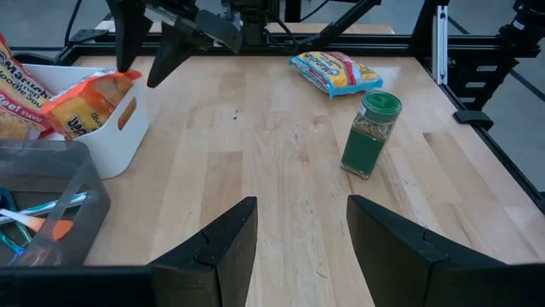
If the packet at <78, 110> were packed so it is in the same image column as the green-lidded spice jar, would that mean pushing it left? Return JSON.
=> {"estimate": "no"}
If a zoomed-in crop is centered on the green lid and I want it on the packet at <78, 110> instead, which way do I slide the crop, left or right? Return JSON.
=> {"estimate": "left"}
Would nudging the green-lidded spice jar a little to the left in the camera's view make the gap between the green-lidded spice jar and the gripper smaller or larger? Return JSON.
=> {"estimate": "smaller"}
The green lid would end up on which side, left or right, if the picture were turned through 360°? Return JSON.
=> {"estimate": "right"}
